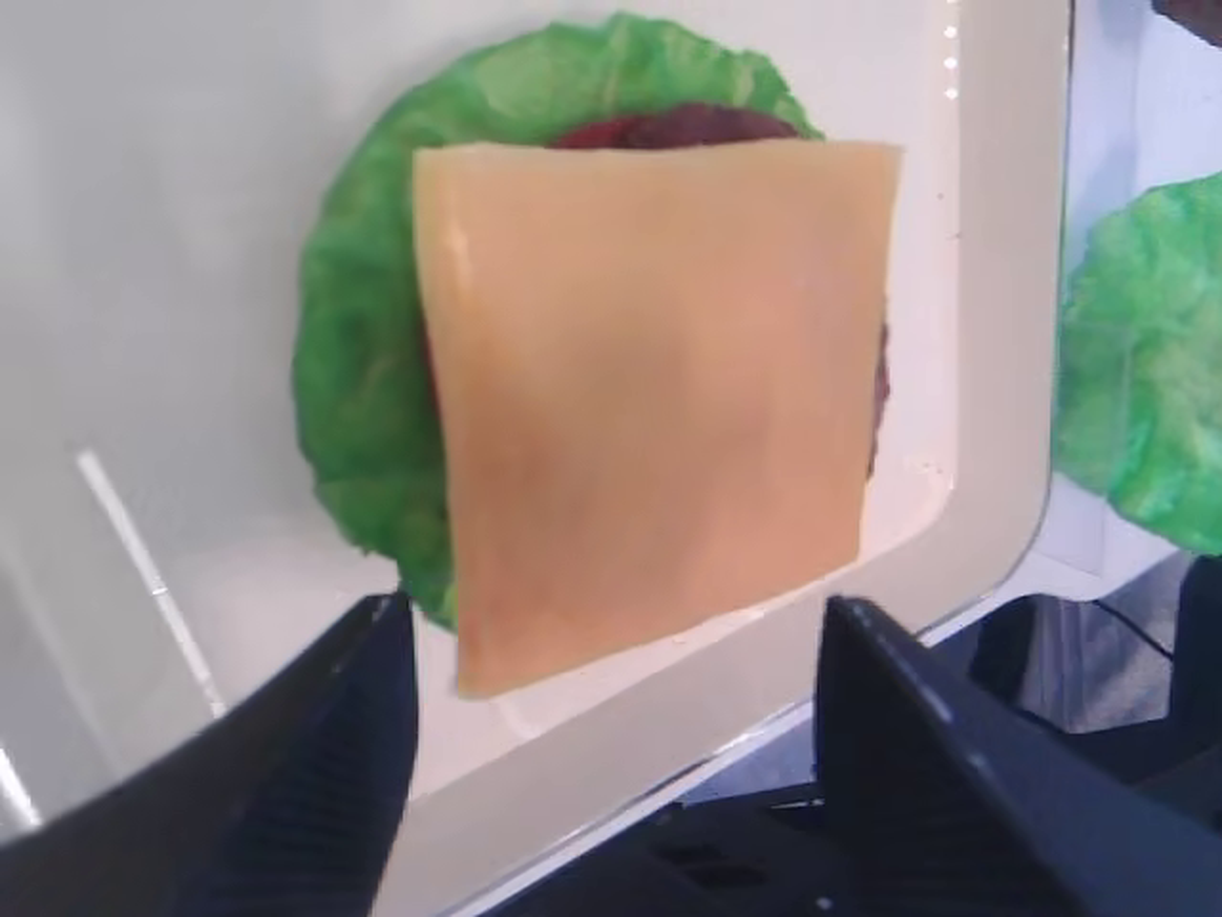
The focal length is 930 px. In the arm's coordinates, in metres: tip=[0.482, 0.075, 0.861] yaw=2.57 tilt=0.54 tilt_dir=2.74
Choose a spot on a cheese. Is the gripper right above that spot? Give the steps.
Cheese: at (652, 383)
Going straight down, the gripper lands at: (513, 544)
Gap right in the picture: about 0.025 m
Gap up in the picture: about 0.023 m
Picture right, in the arm's axes = (cos(yaw), sin(yaw)) = (cos(2.57), sin(2.57)) = (-0.841, 0.541)
Picture up, in the arm's axes = (-sin(yaw), cos(yaw)) = (-0.541, -0.841)
Move = gap right * picture right + gap up * picture up = 0.025 * (-0.841, 0.541) + 0.023 * (-0.541, -0.841) = (-0.033, -0.006) m
Target = tip + move = (0.482, 0.075) + (-0.033, -0.006) = (0.449, 0.069) m
Distance to move = sqrt((-0.033)^2 + (-0.006)^2) = 0.034 m
Lined up (within 0.02 m)? 0.034 >= 0.02, so no
